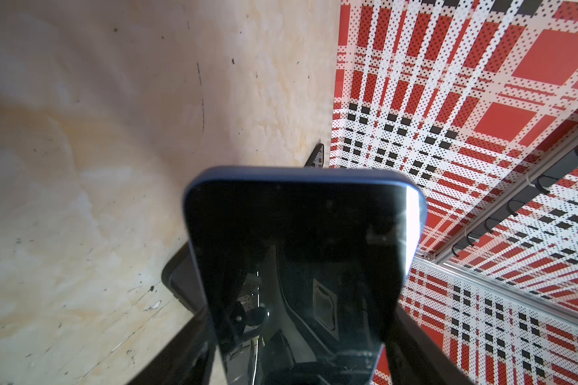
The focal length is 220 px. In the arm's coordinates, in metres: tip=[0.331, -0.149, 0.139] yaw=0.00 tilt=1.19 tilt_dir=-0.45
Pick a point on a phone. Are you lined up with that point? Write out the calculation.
Phone: at (305, 239)
Going straight down, the gripper lands at: (297, 317)
Gap right in the picture ≈ 0.012 m
Gap up in the picture ≈ 0.044 m
Picture right, in the arm's axes = (cos(yaw), sin(yaw)) = (cos(0.00), sin(0.00)) = (1.000, 0.000)
Picture up, in the arm's axes = (-sin(yaw), cos(yaw)) = (0.000, 1.000)
Move = gap right · picture right + gap up · picture up = 0.012 · (1.000, 0.000) + 0.044 · (0.000, 1.000) = (0.012, 0.044) m
Goal = tip + move = (0.331, -0.149) + (0.012, 0.044) = (0.343, -0.105) m
Distance to move = √(0.012² + 0.044²) = 0.046 m
Lined up (within 0.02 m)? 0.046 ≥ 0.02, so no
